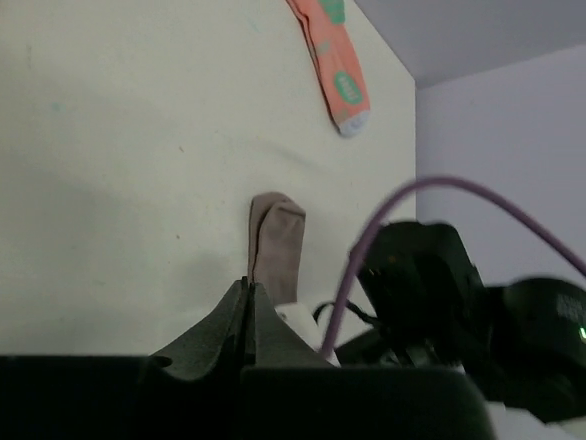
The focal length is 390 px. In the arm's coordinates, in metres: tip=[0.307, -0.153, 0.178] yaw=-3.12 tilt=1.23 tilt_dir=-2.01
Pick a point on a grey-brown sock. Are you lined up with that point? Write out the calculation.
Grey-brown sock: at (278, 220)
Where the gripper would land, going straight down: (53, 286)
Offset right in the image ≈ 0.222 m
Offset up in the image ≈ 0.074 m
Image right, in the arm's axes = (cos(yaw), sin(yaw)) = (cos(-3.12), sin(-3.12)) = (-1.000, -0.022)
Image up, in the arm's axes = (-sin(yaw), cos(yaw)) = (0.022, -1.000)
Move = offset right × image right + offset up × image up = 0.222 × (-1.000, -0.022) + 0.074 × (0.022, -1.000) = (-0.220, -0.079) m
New position = tip + move = (0.307, -0.153) + (-0.220, -0.079) = (0.087, -0.232) m
Length of the move = √((-0.220)² + (-0.079)²) = 0.234 m
Lined up (within 0.02 m)? 0.234 ≥ 0.02, so no
